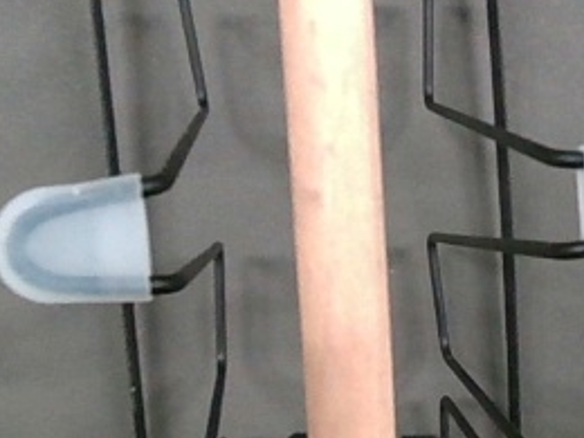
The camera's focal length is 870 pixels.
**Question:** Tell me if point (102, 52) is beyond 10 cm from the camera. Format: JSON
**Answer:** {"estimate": true}

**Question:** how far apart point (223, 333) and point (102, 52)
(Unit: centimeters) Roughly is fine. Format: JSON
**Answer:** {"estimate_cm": 11}

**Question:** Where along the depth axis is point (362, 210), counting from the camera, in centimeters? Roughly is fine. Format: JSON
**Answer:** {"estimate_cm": 13}

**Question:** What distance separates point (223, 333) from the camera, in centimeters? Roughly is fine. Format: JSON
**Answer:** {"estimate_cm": 32}

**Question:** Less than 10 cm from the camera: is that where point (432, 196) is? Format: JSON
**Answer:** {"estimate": false}

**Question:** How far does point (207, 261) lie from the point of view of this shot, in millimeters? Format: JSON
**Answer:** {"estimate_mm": 310}

